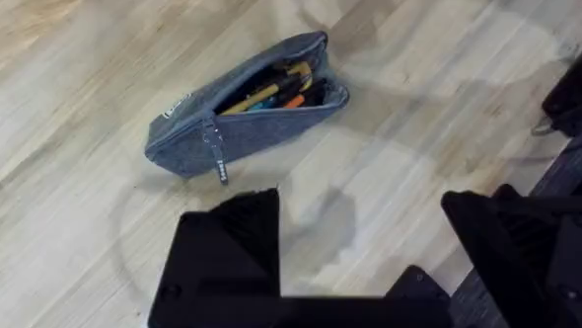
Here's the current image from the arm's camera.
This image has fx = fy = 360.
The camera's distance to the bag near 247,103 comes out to 41.0 centimetres.
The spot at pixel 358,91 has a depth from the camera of 47.9 centimetres.
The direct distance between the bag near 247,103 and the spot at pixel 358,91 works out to 15.7 centimetres.
